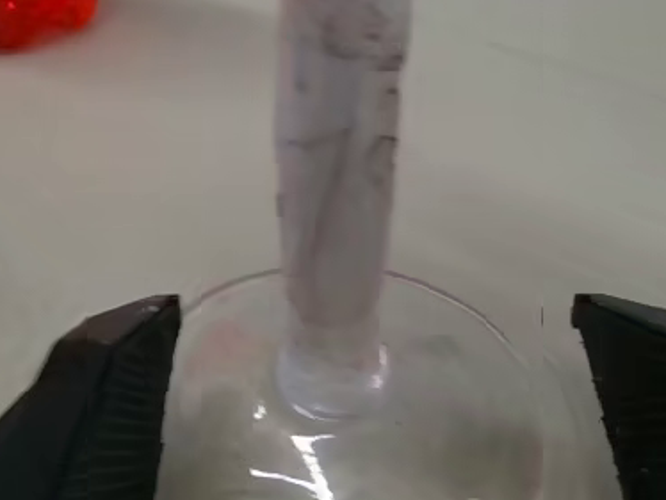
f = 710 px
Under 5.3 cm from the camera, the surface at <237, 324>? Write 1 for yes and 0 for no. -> 0
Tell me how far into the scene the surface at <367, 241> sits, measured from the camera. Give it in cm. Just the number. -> 8.3
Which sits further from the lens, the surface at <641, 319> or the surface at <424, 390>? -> surface at <424, 390>
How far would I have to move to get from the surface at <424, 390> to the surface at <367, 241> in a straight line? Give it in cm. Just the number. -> 3.9
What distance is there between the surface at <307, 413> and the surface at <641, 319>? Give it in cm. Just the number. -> 5.0
